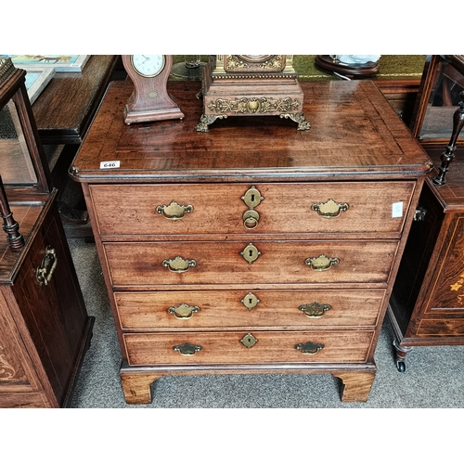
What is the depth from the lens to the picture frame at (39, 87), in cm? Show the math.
Edge pixels: (53, 68), (29, 101)
Actual span parallel to the image plane ≈ 19.7 cm
Apparent span = √((53 − 29)² + (101 − 68)²) = 41 px
Focal length ≈ 470 px
Depth = focal length × actual span ÷ apparent span = 470 × 19.7 ÷ 41 = 225.8 cm
